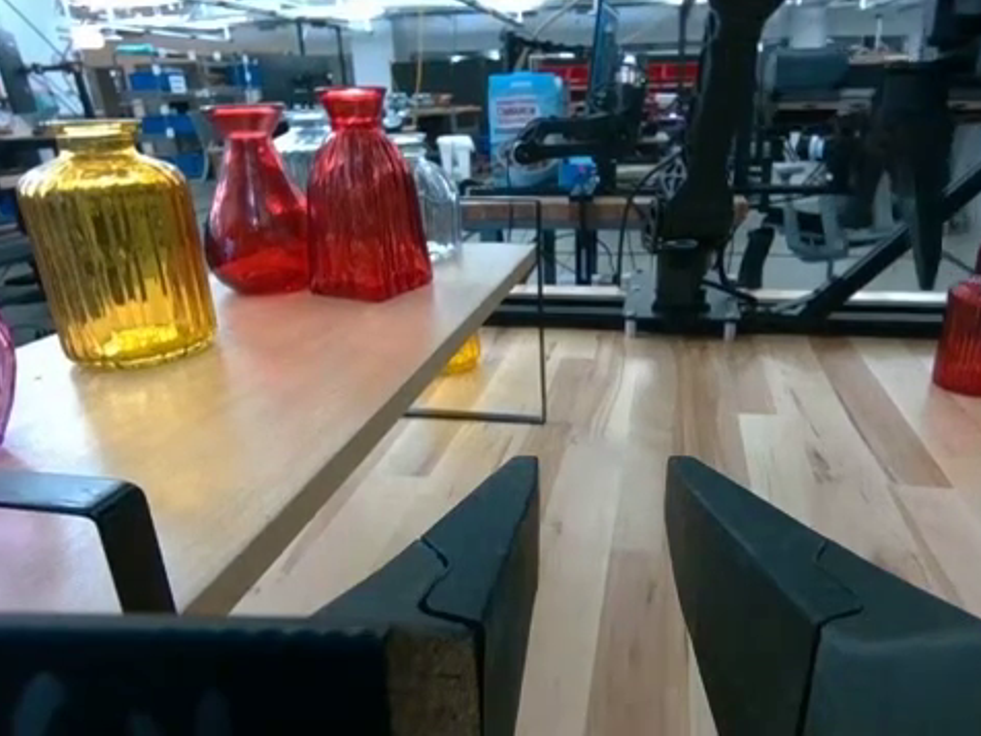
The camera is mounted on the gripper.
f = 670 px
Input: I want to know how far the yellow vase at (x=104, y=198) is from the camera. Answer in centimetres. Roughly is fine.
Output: That's 25cm.
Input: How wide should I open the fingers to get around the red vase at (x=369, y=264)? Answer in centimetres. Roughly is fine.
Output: Just about 6cm.
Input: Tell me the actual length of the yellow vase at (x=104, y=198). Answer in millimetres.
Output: About 96mm.
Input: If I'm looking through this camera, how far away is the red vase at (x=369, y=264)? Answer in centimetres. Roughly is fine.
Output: The camera is 36cm from the red vase at (x=369, y=264).
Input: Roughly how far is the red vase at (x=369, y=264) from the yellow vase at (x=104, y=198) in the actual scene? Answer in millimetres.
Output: ~134mm
